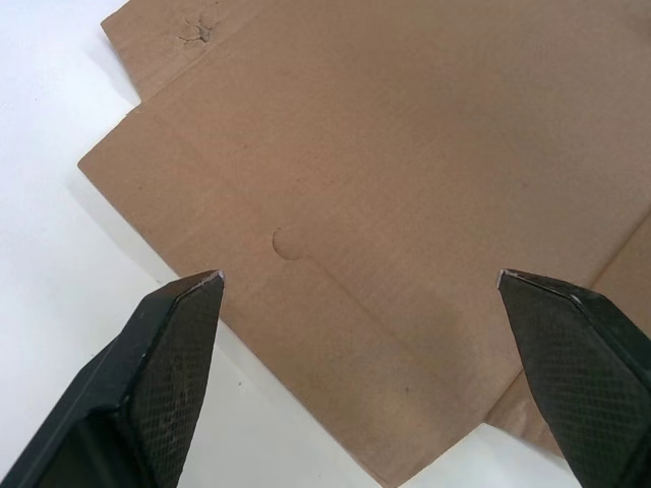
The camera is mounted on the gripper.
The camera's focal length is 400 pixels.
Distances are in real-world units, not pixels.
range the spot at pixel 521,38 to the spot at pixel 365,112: 0.073 meters
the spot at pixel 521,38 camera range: 0.157 meters
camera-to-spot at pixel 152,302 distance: 0.073 meters
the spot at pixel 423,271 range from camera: 0.125 meters
